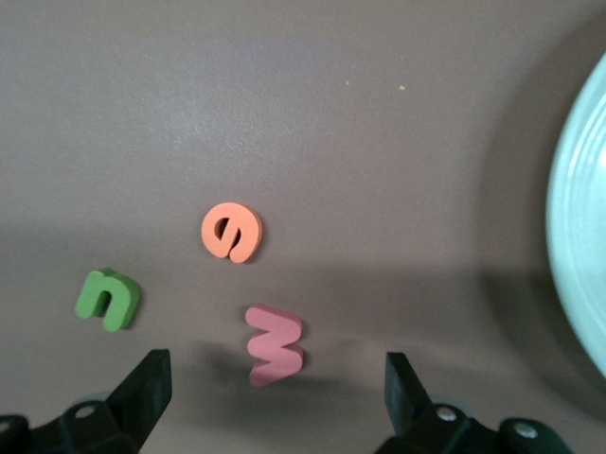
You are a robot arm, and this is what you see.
Getting the TCP in line with the blue plate seen at <578, 183> takes twelve centimetres to the right and eight centimetres up.
